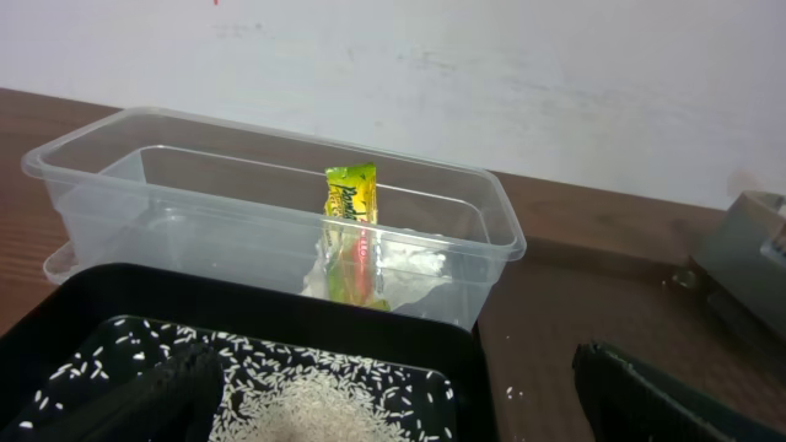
Q1. In this picture, the black tray at <116, 290> is left of the gripper or right?
(A) right (B) left
A1. B

Q2. The black tray at <116, 290> — how far ahead of the fingertips along the approach axis?
(A) 9 inches (B) 13 inches (C) 6 inches
A2. C

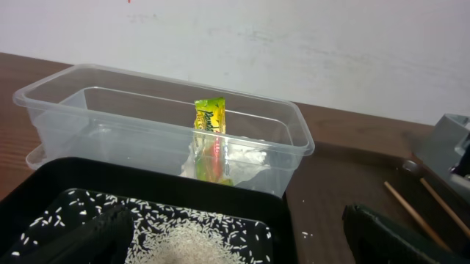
Q3. In this picture, the black tray at <69, 173> is left of the gripper or right?
(A) right (B) left
A3. B

Q4. The black tray at <69, 173> — how far ahead of the fingertips along the approach axis?
(A) 3 inches (B) 6 inches
A4. B

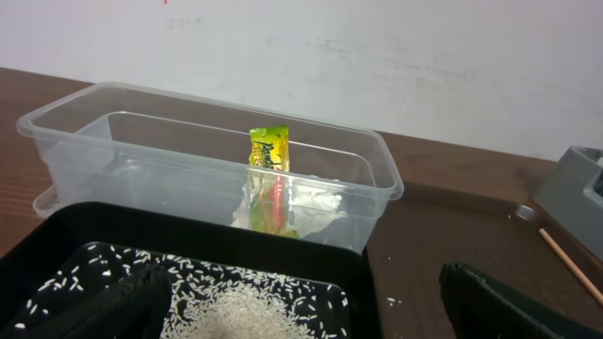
Q5. In this picture, the black tray at <89, 222> is left of the gripper or right?
(A) left (B) right
A5. A

Q6. The black tray at <89, 222> — how far ahead of the fingertips along the approach axis?
(A) 3 inches (B) 6 inches
A6. B

